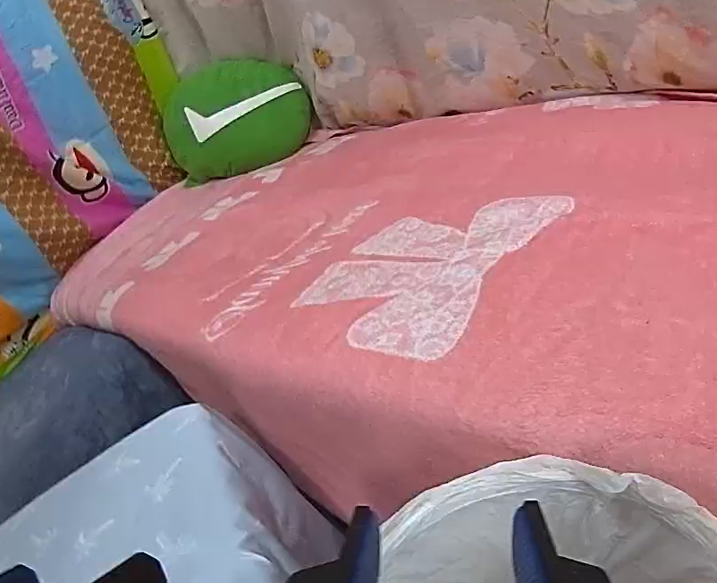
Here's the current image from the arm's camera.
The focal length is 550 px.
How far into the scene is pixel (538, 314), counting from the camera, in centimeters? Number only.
41
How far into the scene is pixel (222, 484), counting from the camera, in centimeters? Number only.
45
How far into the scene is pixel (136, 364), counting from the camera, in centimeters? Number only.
84
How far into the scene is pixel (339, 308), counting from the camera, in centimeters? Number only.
52
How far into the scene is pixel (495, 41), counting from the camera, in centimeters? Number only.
88
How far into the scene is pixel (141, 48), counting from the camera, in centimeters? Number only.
118
